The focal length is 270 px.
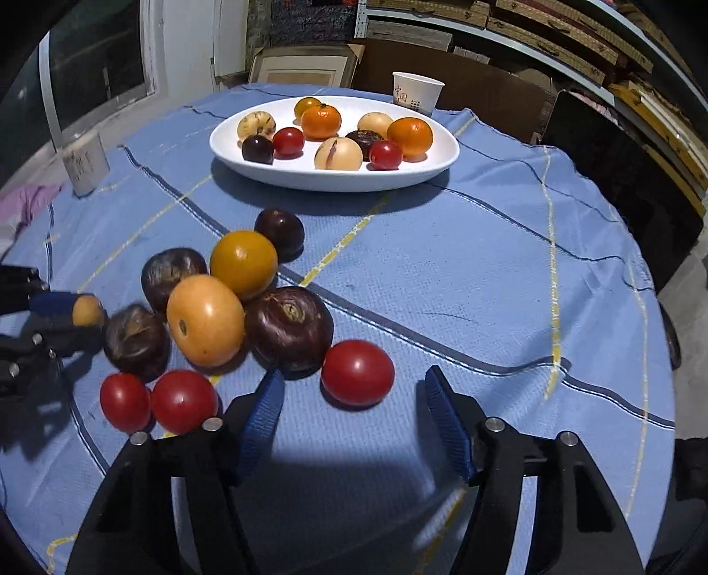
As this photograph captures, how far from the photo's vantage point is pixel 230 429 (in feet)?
0.24

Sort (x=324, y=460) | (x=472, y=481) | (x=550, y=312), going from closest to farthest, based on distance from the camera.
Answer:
(x=472, y=481) → (x=324, y=460) → (x=550, y=312)

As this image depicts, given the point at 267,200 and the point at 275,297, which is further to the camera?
the point at 267,200

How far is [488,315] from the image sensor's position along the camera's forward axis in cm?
15.9

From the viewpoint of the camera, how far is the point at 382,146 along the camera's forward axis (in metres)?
0.21

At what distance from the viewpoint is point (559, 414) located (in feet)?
0.39

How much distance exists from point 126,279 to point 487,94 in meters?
1.28

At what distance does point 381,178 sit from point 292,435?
0.17m

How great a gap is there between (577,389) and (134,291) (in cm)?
30.6

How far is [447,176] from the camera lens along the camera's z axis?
0.829ft

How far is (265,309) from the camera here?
4.60 inches

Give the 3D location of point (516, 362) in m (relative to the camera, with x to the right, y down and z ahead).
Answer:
(0.093, 0.036, 0.136)

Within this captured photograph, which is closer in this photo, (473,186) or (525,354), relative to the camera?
(525,354)

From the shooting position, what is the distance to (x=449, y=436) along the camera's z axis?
3.29 inches

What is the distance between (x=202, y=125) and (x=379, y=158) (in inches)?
12.63

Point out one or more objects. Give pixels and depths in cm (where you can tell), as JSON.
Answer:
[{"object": "white plate", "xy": [443, 163]}, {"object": "red tomato", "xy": [357, 372], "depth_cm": 10.8}]

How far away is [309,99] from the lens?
27.0 cm

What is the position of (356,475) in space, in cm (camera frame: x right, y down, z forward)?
(0.0, 7.6, 10.2)
